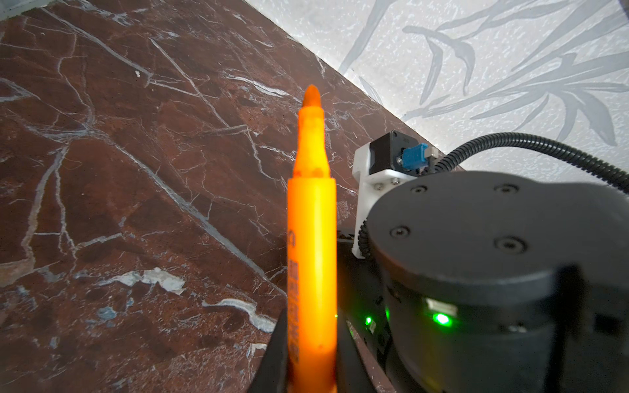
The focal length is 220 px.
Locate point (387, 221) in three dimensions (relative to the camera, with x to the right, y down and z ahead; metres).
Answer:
(0.028, 0.009, 0.083)

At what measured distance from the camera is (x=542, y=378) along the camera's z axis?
6.3cm

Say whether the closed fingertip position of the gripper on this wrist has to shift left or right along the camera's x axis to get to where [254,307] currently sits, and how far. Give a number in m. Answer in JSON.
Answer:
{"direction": "left", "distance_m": 0.054}

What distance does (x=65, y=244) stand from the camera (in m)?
0.16

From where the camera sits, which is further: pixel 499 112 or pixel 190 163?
pixel 499 112

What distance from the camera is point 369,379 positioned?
0.200 feet

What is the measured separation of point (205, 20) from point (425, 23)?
1.333 ft

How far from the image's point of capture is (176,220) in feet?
0.67

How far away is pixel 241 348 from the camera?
18.7cm

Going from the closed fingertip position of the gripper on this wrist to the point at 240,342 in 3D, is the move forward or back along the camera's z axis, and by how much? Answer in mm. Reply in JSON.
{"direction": "forward", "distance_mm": 95}

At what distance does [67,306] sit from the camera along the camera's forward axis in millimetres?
149

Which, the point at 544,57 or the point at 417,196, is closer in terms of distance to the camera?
the point at 417,196

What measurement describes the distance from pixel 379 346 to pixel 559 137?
0.77 metres

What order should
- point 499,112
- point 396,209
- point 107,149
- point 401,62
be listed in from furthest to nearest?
point 499,112
point 401,62
point 107,149
point 396,209

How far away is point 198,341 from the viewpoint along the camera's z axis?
0.17m

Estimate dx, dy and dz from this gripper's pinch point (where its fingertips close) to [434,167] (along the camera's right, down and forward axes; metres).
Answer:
(0.082, -0.068, 0.055)

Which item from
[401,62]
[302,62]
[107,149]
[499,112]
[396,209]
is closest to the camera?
[396,209]

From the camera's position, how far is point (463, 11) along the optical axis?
1.366 feet

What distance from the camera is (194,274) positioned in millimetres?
193

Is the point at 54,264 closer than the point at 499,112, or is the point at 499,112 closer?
the point at 54,264

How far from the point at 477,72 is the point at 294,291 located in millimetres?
628

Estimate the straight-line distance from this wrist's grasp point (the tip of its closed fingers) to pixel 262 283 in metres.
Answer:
0.14

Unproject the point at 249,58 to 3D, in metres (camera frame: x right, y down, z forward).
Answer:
(-0.104, -0.207, 0.357)

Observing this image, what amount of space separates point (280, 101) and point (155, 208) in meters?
0.23

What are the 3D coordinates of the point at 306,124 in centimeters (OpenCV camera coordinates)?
(-0.2, -2.0, 6.7)

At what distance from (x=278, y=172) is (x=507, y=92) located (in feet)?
1.88

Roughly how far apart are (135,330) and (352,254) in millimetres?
167
